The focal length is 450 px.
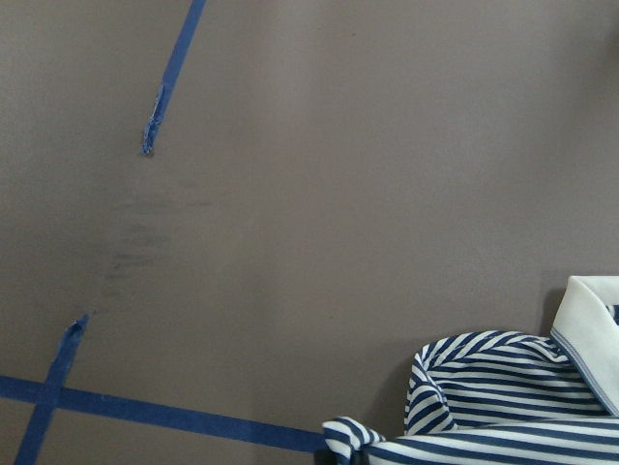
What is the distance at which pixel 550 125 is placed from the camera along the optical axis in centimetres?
33.2

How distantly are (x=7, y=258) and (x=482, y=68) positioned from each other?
348 millimetres

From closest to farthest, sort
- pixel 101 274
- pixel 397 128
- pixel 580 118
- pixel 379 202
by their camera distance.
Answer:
pixel 101 274 < pixel 379 202 < pixel 397 128 < pixel 580 118

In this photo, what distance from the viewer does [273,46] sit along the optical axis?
0.33 metres

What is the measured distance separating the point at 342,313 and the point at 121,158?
0.551 ft

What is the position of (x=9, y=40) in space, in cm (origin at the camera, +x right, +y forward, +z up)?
(-20.9, 31.0, 13.5)

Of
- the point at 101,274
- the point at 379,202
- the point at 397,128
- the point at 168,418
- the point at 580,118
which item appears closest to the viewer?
the point at 168,418

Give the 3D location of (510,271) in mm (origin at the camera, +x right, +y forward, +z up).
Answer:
(125, 282, -23)

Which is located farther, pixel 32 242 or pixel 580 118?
pixel 580 118

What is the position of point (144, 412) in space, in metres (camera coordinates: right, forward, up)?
(-0.084, 0.227, -0.090)

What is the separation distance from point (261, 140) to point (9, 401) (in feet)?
0.66

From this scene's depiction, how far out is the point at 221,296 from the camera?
255 mm

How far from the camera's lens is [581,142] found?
1.080 ft

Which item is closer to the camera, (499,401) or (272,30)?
(499,401)

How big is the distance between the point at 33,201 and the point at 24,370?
0.10 meters

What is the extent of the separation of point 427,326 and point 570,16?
1.017 feet

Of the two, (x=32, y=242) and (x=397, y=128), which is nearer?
(x=32, y=242)

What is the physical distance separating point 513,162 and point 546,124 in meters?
0.05

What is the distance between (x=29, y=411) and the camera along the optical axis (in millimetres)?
222

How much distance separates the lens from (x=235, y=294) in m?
0.26

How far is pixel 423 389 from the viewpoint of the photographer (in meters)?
0.23

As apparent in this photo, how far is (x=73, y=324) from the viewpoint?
9.47 inches

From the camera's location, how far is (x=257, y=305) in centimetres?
25.5
